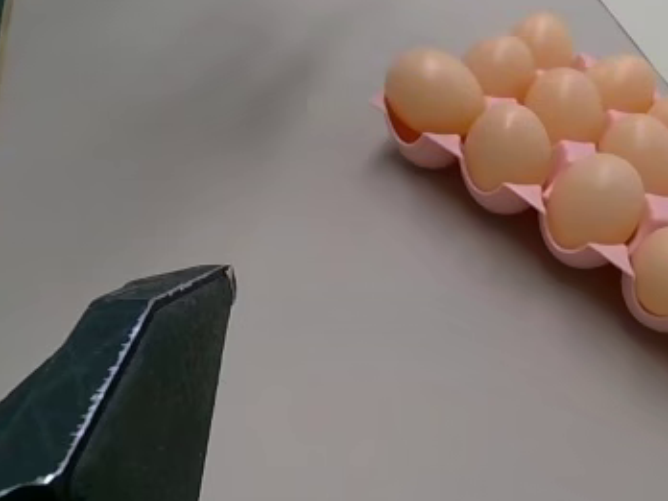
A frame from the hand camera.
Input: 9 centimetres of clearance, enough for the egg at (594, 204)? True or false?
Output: True
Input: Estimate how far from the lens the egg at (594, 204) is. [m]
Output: That's 0.305 metres.
